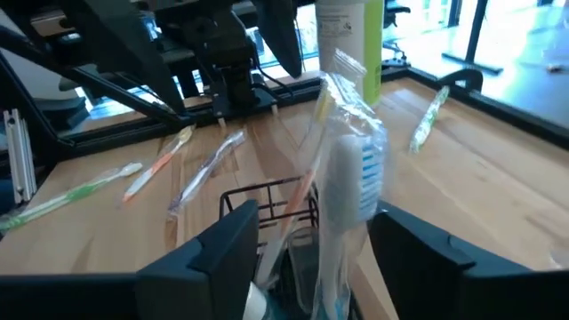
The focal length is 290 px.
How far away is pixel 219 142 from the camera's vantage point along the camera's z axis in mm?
501

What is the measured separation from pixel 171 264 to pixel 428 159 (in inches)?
15.35

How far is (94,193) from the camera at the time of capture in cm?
42.4

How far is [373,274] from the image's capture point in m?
0.26

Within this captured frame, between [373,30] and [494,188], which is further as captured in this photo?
[373,30]

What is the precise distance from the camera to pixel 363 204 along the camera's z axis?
9.7 centimetres

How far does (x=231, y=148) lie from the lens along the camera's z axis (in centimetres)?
48.1

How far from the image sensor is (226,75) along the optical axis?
1.764 feet

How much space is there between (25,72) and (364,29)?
3536mm

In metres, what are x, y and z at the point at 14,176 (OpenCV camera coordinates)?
(-0.425, 0.027, 0.437)

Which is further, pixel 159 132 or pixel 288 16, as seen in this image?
pixel 159 132

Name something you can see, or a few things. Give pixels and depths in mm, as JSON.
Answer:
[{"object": "plastic-wrapped blue toothbrush", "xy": [350, 178], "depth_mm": 95}]

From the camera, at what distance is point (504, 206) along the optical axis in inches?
11.95

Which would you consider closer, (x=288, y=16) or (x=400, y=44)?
(x=288, y=16)

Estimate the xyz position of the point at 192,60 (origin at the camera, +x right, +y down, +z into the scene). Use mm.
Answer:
(-294, -296, 856)

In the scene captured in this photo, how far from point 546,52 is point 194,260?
403.0cm

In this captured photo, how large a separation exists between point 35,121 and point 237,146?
13.49 inches

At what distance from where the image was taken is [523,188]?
1.052 feet
